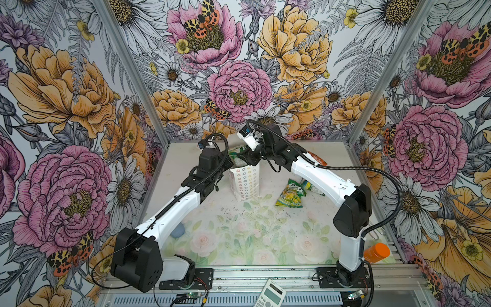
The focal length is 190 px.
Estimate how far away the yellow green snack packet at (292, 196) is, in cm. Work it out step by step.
Opposite edges: (282, 191), (301, 202)
True size: about 10.7 cm
Size in the image = sqrt((301 - 282)^2 + (202 - 191)^2) = 22 px
Depth = focal length * true size / size in the image = 190 * 10.7 / 22 = 92.4 cm
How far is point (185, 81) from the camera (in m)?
0.971
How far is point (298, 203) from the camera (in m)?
0.915
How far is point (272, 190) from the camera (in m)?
1.018
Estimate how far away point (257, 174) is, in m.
0.834
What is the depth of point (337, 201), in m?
0.515
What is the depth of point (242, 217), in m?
0.920
